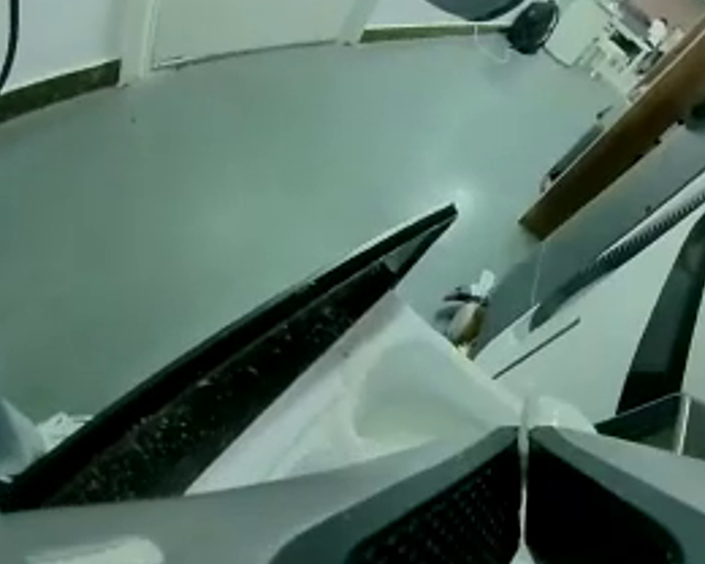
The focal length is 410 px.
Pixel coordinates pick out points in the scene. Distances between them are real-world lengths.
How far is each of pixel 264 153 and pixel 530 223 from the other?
103.5cm

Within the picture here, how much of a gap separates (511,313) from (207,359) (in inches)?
28.96

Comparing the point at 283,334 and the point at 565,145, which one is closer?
the point at 283,334

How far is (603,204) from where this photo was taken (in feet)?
2.168

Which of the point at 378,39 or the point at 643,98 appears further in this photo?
the point at 378,39

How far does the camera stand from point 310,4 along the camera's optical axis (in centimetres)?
153.5

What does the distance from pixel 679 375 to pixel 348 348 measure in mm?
380

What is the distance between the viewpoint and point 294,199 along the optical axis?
1.328m

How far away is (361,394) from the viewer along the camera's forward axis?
17.0 cm

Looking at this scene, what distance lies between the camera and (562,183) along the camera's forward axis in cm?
136.1

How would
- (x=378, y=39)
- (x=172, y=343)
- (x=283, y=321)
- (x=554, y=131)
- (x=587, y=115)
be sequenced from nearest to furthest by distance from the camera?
(x=283, y=321) → (x=172, y=343) → (x=378, y=39) → (x=554, y=131) → (x=587, y=115)

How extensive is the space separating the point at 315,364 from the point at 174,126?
4.420 feet

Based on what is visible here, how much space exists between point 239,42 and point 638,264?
1596 millimetres

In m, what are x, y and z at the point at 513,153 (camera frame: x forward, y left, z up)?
(1.925, -0.792, 0.665)

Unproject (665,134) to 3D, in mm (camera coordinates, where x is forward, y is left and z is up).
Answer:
(991, -972, 479)

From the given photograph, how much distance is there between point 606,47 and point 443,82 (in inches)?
97.62

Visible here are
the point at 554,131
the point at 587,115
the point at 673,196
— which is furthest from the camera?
the point at 587,115

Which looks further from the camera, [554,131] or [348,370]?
[554,131]

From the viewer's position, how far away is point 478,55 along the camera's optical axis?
2513 millimetres

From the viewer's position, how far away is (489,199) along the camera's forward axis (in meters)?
1.645

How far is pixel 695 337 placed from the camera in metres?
0.328

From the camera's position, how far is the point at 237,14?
137.8 centimetres

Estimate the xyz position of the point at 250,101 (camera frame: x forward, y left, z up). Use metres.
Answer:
(1.465, 0.391, 0.618)
